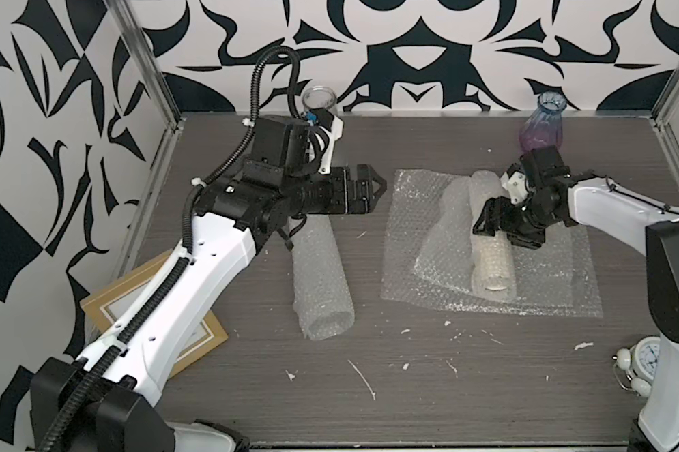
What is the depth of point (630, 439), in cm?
70.6
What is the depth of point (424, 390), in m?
0.84
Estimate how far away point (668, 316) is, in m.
0.55
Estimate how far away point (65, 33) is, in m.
0.88
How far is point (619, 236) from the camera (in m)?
0.64
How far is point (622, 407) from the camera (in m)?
0.82
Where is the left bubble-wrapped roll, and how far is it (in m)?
(320, 284), 0.862 m
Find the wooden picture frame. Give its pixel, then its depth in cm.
(207, 337), 86.4 cm
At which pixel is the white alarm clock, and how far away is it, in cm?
(628, 362), 83.0 cm
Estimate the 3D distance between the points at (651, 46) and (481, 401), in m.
0.83
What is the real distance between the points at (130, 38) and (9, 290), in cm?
54.9
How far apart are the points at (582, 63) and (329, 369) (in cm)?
84.9
